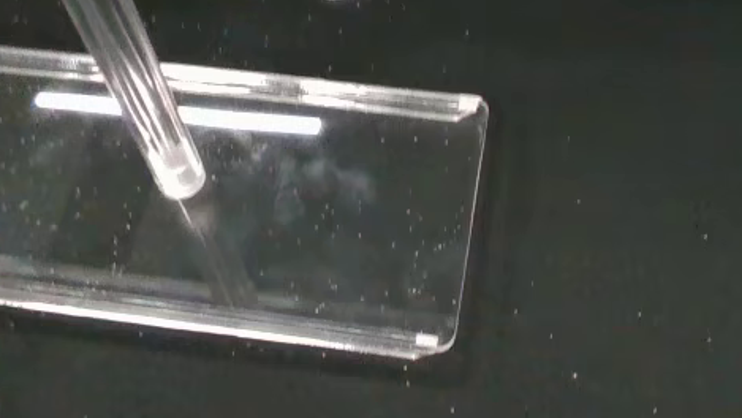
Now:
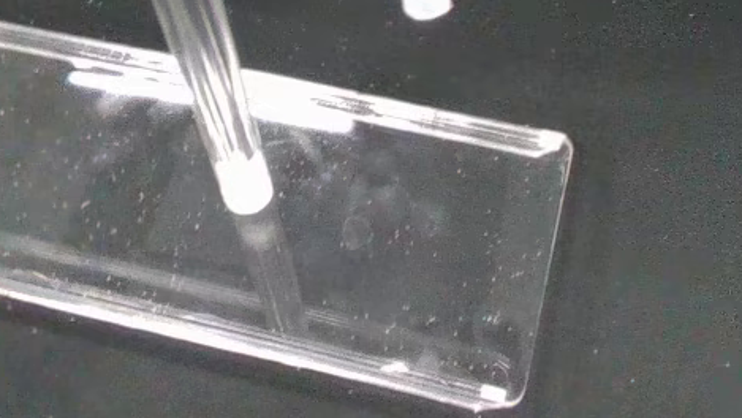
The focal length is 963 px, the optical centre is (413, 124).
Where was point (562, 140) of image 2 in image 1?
[478, 102]
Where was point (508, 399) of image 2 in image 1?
[441, 344]
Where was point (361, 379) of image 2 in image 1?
[301, 342]
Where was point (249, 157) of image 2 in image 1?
[176, 144]
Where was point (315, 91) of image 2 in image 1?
[242, 77]
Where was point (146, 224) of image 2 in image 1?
[84, 218]
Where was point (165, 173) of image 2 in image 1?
[100, 168]
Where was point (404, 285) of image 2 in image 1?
[335, 252]
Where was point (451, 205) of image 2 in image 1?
[376, 174]
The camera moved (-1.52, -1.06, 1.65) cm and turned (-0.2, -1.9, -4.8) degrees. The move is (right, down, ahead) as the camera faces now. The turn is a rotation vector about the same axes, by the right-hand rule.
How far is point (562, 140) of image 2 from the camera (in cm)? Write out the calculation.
Match in image 1: (478, 102)
Lens distortion: small
Without the rotation = (478, 102) rotated by (0.2, 1.9, 4.8) degrees = (512, 105)
Parallax in x = 512 - 562 = -50 px
Pixels from centre = 512 - 413 = 99 px
Depth = (focal length · move right - pixels from centre · move ahead) / parallax = (963 · (-1.52) - 99 · 1.65) / (-50) = (-1463.76 - 163.35) / (-50) = -1627.11 / (-50) = 32.5 cm
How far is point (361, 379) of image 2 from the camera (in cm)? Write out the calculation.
Match in image 1: (301, 342)
Lens distortion: small
Without the rotation = (301, 342) rotated by (0.2, 1.9, 4.8) degrees = (316, 329)
Parallax in y = 329 - 379 = -50 px
Pixels from centre = 329 - 124 = 205 px
Depth = (focal length · move down - pixels from centre · move ahead) / parallax = (963 · (-1.06) - 205 · 1.65) / (-50) = (-1020.78 - 338.25) / (-50) = -1359.03 / (-50) = 27.2 cm
